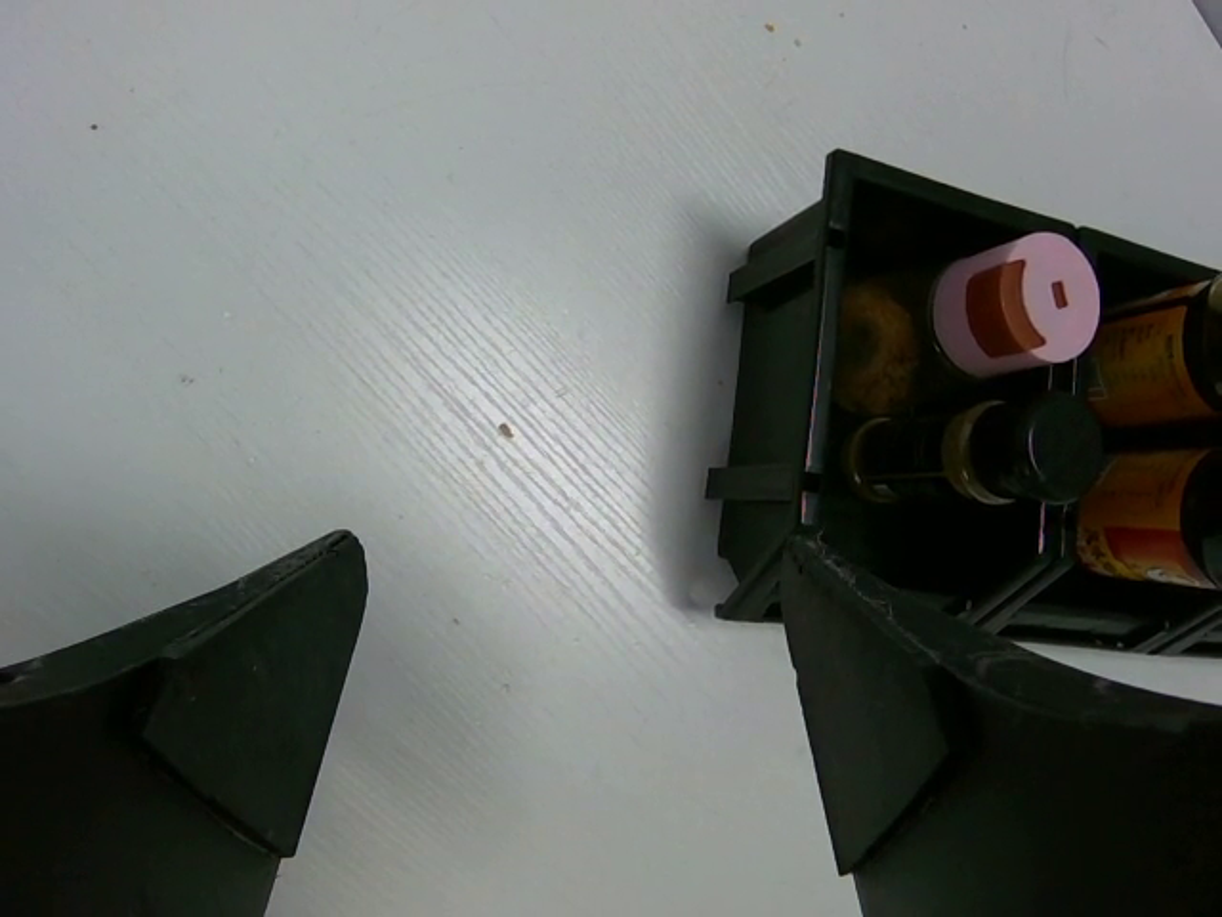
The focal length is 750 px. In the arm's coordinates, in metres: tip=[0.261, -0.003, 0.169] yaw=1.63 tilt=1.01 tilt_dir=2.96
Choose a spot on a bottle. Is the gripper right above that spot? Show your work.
Bottle: at (1152, 514)
Going straight down, the gripper lands at: (442, 538)
Error right in the picture ≈ 0.271 m
Error up in the picture ≈ 0.010 m
Picture right, in the arm's axes = (cos(yaw), sin(yaw)) = (cos(1.63), sin(1.63)) = (-0.059, 0.998)
Picture up, in the arm's axes = (-sin(yaw), cos(yaw)) = (-0.998, -0.059)
Move = error right × picture right + error up × picture up = 0.271 × (-0.059, 0.998) + 0.010 × (-0.998, -0.059) = (-0.026, 0.270) m
Goal = tip + move = (0.261, -0.003) + (-0.026, 0.270) = (0.235, 0.267) m
Length of the move = √((-0.026)² + 0.270²) = 0.271 m
Lined up (within 0.02 m)? 0.271 ≥ 0.02, so no
